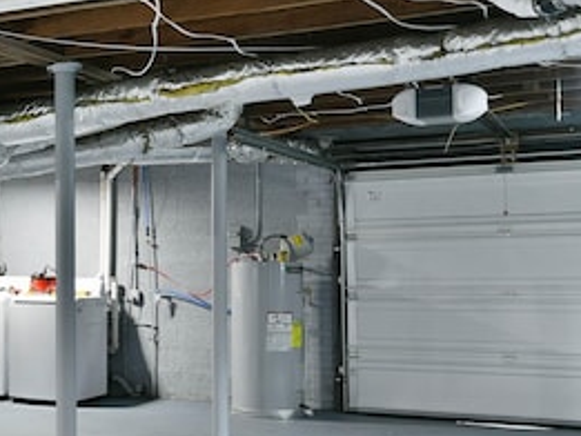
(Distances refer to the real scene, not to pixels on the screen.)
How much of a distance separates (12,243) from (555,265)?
4.83 m

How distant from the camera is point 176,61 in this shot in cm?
478

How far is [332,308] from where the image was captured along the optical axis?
25.2 ft

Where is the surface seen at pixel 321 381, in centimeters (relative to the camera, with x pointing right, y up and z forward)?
(25, -135, 763)

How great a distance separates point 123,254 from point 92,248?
1.03 ft

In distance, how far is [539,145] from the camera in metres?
7.23

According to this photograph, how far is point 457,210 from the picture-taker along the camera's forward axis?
7.29m

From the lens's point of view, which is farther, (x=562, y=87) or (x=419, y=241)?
(x=419, y=241)

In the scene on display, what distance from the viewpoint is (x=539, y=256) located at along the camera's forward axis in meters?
7.07

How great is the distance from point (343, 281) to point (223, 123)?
279 cm

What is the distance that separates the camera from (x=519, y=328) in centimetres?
705

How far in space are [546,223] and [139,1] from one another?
4231 mm

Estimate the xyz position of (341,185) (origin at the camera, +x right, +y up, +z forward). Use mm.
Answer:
(394, 246, 7608)

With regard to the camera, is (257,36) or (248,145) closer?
(257,36)

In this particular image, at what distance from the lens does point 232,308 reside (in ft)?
23.9

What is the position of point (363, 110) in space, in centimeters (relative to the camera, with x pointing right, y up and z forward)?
(45, 67, 607)

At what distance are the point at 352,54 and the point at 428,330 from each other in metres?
3.60

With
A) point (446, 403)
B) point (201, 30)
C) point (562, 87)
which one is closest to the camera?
point (201, 30)

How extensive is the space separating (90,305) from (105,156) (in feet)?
8.64

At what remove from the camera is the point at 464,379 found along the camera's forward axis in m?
7.12

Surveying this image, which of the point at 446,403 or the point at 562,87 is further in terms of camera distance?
the point at 446,403

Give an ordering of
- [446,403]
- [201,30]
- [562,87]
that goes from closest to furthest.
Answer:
[201,30] < [562,87] < [446,403]

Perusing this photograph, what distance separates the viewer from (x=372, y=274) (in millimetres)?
7471
